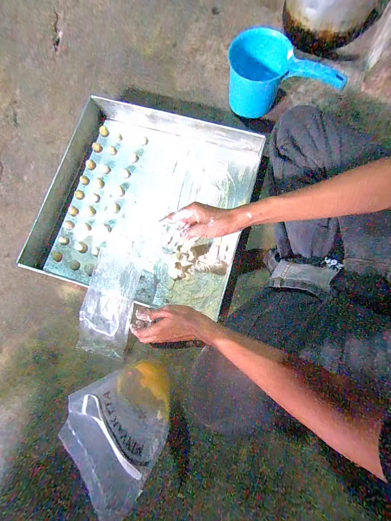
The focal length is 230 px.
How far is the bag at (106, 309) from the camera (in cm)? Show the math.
Opposite edges: (119, 250), (97, 354)
Physical size ≈ 22.3 cm
Size in the image = sqrt((119 - 97)^2 + (354 - 250)^2) = 106 px
Depth = focal length * physical size / size in the image = 230 * 22.3 / 106 = 48.4 cm
